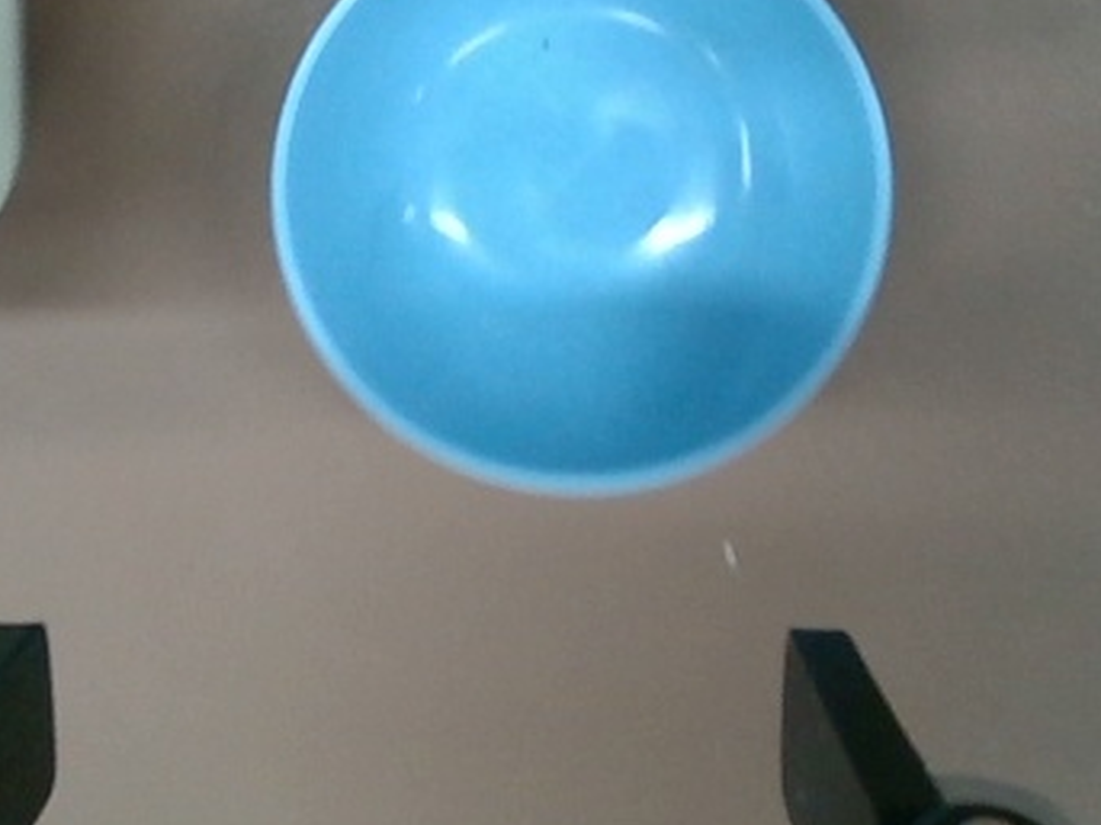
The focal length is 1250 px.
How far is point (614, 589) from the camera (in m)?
0.35
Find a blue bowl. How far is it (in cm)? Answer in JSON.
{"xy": [582, 171], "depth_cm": 31.9}
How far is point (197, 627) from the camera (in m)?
0.37
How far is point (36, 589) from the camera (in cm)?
36.7
